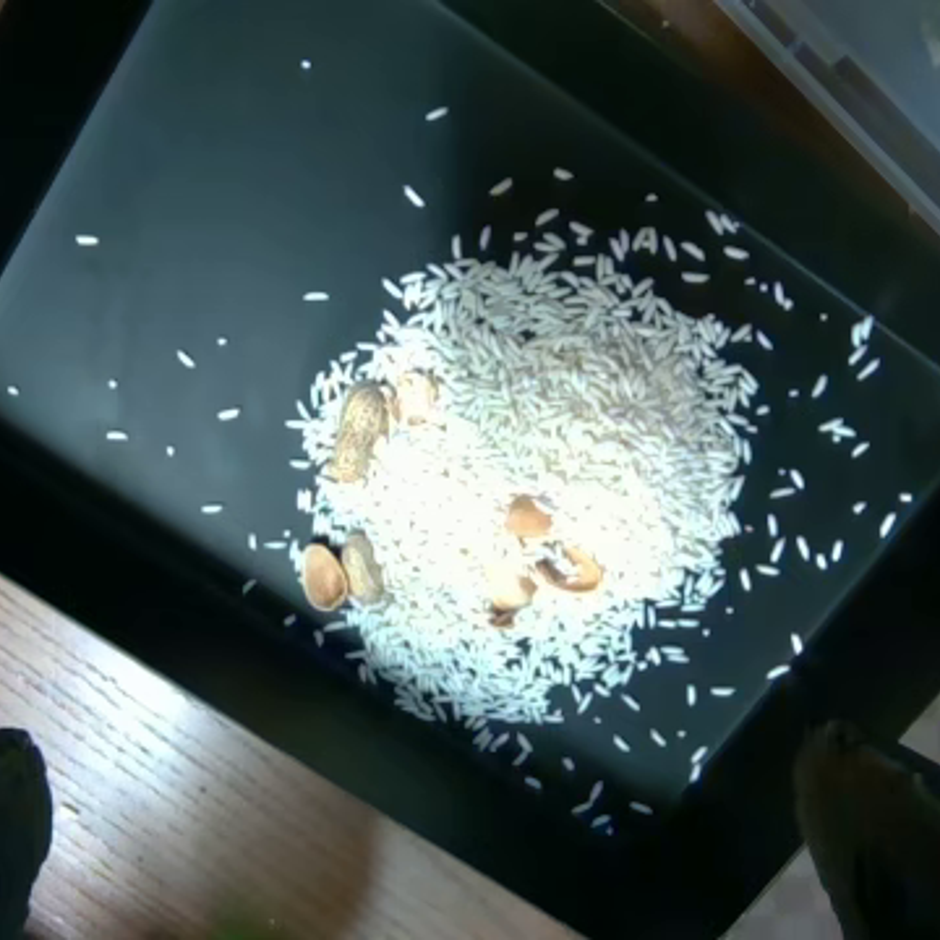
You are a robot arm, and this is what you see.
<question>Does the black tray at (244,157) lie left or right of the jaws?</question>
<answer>Left.</answer>
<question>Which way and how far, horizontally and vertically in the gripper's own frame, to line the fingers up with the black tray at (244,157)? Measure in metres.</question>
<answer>Left 0.045 metres and up 0.048 metres.</answer>
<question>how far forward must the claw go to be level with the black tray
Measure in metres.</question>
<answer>0.167 metres.</answer>
